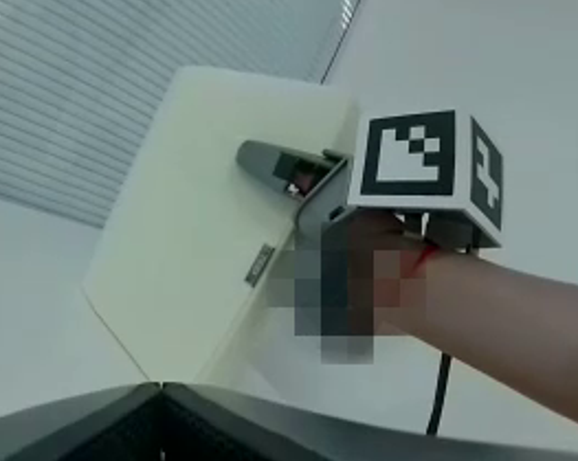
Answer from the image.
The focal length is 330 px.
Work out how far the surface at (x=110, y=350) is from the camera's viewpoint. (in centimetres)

Around 32.2cm

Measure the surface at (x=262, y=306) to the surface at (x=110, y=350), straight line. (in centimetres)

Around 18.7cm

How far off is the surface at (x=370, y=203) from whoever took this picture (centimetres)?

Around 20.0cm

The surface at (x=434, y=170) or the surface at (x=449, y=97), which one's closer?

The surface at (x=434, y=170)

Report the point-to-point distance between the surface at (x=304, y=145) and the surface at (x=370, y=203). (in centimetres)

Around 10.5cm

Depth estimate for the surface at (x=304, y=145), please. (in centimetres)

Around 28.4cm

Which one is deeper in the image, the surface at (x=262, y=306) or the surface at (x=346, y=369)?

The surface at (x=346, y=369)

